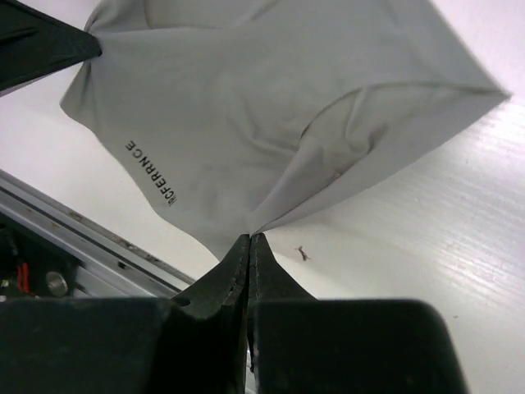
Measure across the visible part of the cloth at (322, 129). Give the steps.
Physical size: about 29.9 cm
Edge pixels: (90, 129), (463, 129)
Apparent size = 463 - 90 = 373 px
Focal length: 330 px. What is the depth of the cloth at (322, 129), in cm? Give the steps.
Depth = focal length * physical size / apparent size = 330 * 29.9 / 373 = 26.5 cm
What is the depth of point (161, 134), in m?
0.274
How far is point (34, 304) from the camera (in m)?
0.034
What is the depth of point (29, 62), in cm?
19.1
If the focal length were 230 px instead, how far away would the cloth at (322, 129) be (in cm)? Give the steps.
Depth = focal length * physical size / apparent size = 230 * 29.9 / 373 = 18.4 cm
